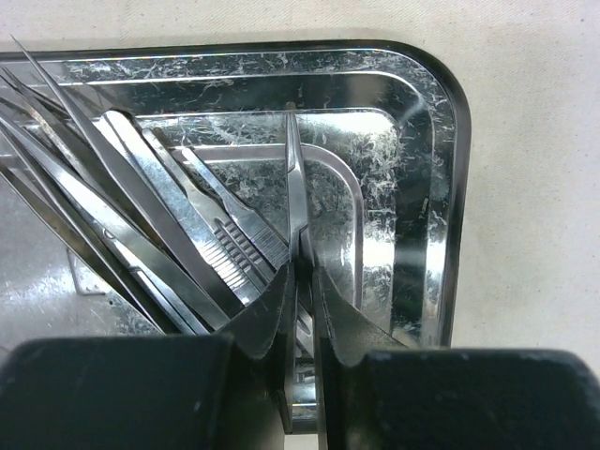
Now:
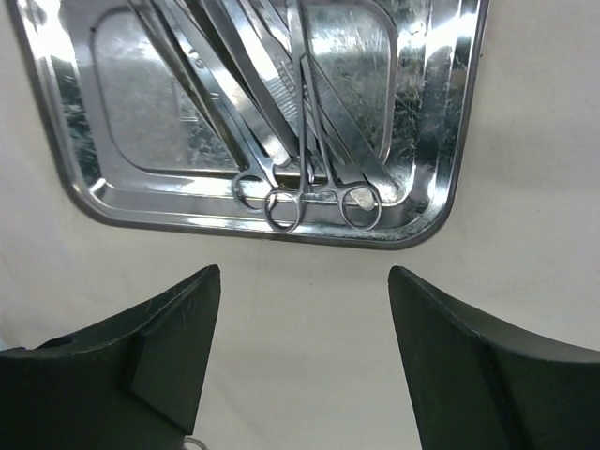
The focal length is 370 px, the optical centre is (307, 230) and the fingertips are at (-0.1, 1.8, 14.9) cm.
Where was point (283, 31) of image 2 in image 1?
[220, 186]
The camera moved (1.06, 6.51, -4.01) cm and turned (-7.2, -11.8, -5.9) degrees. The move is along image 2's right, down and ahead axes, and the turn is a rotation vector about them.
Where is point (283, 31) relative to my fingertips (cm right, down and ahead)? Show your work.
In image 1: (220, 186)
Lens distortion: small
Corrected for the turn = (220, 186) rotated by (7.2, 11.8, 5.9) degrees = (304, 135)
Shift in y = 135 − 31 = 104 px
Pixels from centre = 135 − 230 = -95 px
Depth = (focal length × move down − pixels from centre × move ahead) ÷ shift = (370 × 6.51 − (-95) × (-4.01)) ÷ 104 = (2408.7 − 380.95) ÷ 104 = 2027.75 ÷ 104 = 19.5 cm
Right of the camera = (x − centre x) × depth ÷ focal length = (283 − 307) × 19.5 ÷ 370 = -1.3 cm
Down from the camera = (y − centre y) × depth ÷ focal length = (31 − 230) × 19.5 ÷ 370 = -10.5 cm
From the fingertips = (right, down, depth) − fingertips = (-1.3, -10.5, 19.5) − (-0.1, 1.8, 14.9) = (-1.2, -12.3, 4.6) cm
If I closed now, would that point be between the fingertips? no
